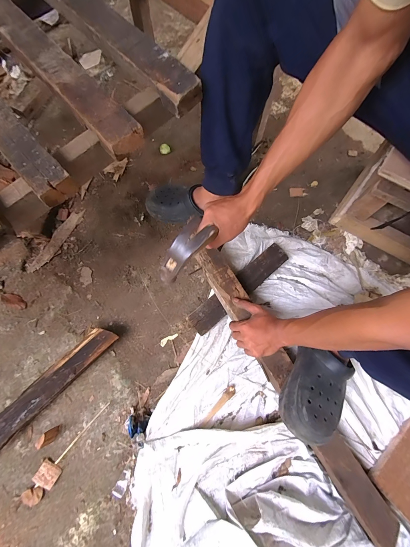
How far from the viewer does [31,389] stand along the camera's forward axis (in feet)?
1.851

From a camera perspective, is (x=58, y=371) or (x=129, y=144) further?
(x=58, y=371)

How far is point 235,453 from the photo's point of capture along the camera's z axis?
0.541m

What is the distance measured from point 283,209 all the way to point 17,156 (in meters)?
0.656

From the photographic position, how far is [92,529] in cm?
52.6

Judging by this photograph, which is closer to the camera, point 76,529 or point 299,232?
point 76,529

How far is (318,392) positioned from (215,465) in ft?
0.909

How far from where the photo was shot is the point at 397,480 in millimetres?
509

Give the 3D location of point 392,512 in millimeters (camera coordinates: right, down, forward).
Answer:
(373, 475, 494)

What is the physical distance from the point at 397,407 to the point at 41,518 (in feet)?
2.678

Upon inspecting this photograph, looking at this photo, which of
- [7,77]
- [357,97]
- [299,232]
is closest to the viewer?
[357,97]

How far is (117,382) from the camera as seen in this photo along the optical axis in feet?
1.992

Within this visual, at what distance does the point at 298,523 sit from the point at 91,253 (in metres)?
0.766

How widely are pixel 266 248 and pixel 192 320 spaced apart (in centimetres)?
29.3

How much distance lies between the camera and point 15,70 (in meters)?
0.885

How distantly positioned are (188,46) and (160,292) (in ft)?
1.749

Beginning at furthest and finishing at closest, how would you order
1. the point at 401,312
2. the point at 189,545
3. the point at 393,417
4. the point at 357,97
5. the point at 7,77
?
the point at 7,77, the point at 393,417, the point at 189,545, the point at 357,97, the point at 401,312

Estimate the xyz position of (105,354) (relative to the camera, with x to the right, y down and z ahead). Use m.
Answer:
(-0.248, 0.202, 0.623)

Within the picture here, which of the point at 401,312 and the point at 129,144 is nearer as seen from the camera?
the point at 401,312

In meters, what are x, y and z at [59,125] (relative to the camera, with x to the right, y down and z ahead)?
(-0.514, -0.520, 0.876)

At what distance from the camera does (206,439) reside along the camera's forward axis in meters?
0.545

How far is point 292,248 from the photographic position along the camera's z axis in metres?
0.704

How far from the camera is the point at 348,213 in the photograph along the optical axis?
677 millimetres
